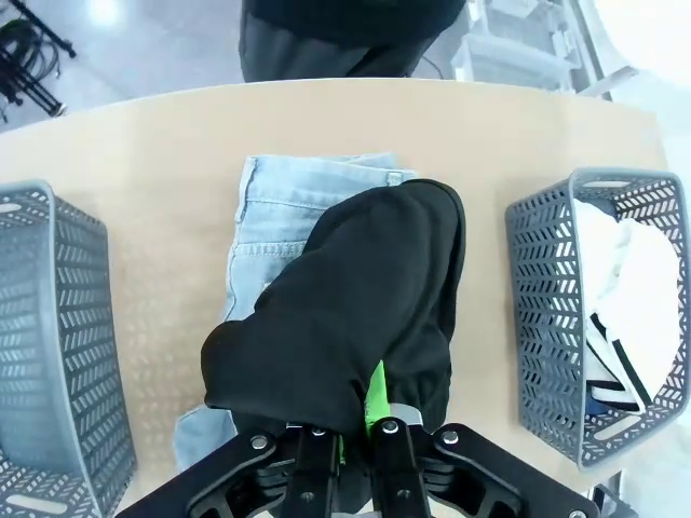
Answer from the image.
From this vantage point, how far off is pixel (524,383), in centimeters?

40.6 centimeters

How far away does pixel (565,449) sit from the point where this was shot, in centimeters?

32.2 centimeters

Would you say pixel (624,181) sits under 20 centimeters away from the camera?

No

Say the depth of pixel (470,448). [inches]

3.6 inches

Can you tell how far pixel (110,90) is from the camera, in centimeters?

116.3 centimeters

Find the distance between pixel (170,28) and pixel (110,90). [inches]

13.0 inches

